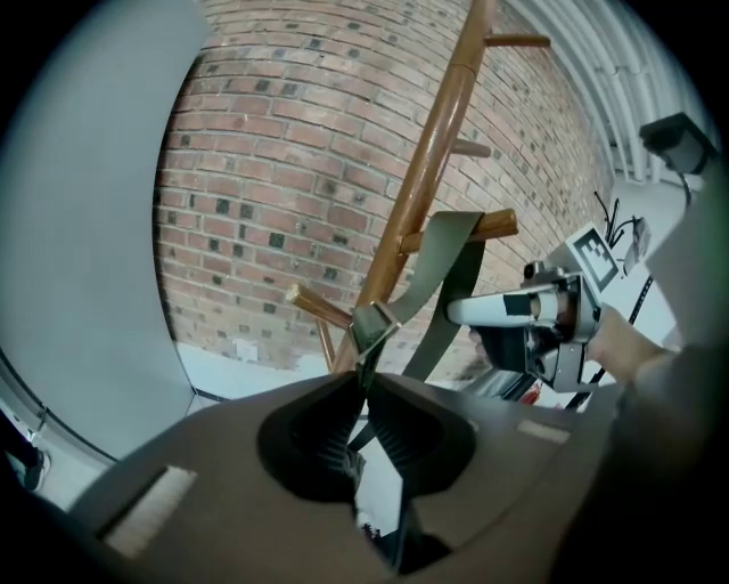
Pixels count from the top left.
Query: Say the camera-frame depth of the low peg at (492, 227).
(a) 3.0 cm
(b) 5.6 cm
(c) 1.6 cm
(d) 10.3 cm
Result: d
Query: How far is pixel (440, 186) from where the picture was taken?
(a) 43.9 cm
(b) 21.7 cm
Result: a
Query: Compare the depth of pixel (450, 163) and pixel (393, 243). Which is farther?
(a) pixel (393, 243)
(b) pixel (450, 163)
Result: b
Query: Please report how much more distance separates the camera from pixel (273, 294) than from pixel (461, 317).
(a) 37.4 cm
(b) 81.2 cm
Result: a
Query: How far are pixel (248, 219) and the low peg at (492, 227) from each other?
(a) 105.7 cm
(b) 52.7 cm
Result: b
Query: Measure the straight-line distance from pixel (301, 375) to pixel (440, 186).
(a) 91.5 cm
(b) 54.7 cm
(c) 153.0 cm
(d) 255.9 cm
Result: a
